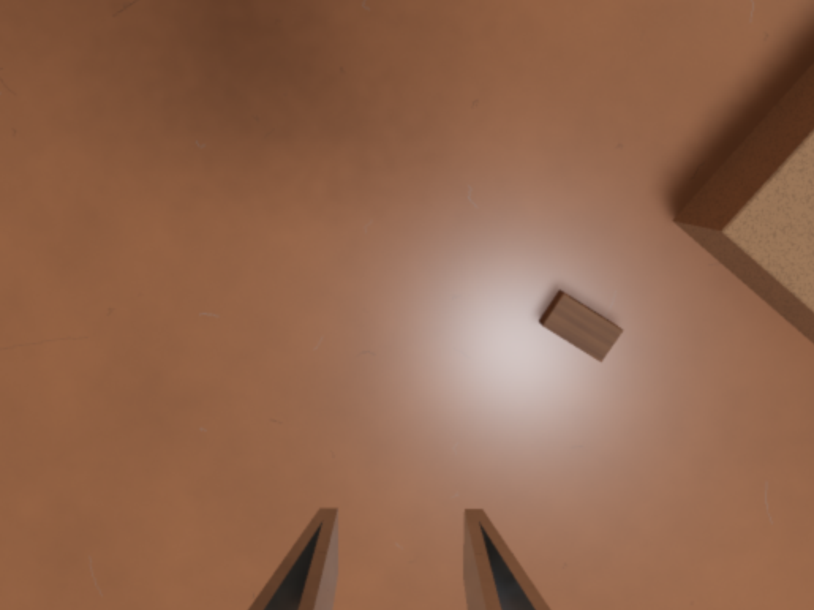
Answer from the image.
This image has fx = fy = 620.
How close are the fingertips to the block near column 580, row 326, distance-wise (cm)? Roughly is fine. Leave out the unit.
20
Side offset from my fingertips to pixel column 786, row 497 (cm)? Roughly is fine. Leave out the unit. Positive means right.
+19
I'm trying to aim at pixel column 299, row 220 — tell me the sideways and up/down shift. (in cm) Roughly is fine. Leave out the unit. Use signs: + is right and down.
(-5, -4)
